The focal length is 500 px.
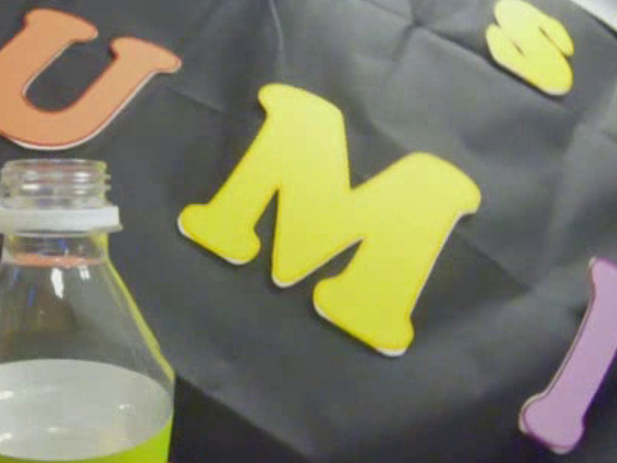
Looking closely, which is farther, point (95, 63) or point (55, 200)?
point (95, 63)

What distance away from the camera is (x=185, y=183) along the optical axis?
67.6 cm

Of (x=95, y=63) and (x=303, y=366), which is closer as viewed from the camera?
(x=303, y=366)

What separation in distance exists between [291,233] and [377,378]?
24.3 cm

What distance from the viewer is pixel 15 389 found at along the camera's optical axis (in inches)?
3.23

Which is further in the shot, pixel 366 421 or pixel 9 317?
pixel 366 421

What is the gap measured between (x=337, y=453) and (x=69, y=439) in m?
0.564

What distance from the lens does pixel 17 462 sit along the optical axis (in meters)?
0.076

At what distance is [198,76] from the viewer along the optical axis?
29.90 inches

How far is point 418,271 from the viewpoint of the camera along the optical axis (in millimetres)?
670

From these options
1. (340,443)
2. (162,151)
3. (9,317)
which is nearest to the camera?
(9,317)

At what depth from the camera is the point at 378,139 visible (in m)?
0.745

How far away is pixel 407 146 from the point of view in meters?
0.746

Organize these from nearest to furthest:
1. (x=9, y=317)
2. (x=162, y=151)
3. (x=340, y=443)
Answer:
(x=9, y=317) → (x=340, y=443) → (x=162, y=151)

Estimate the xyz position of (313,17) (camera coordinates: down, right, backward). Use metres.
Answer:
(-0.437, 0.050, -0.843)

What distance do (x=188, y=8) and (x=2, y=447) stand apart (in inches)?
36.63

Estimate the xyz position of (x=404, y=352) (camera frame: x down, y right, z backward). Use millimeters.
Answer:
(169, 138, -626)

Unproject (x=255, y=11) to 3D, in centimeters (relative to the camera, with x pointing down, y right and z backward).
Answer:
(-45.8, -5.6, -83.9)

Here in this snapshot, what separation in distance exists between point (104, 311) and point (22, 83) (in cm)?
81.2

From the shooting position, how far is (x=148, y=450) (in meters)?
0.097

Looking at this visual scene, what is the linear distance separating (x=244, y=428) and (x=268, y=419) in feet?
0.108

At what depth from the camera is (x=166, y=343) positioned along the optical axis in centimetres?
58.8

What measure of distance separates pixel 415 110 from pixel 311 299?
39.1 centimetres
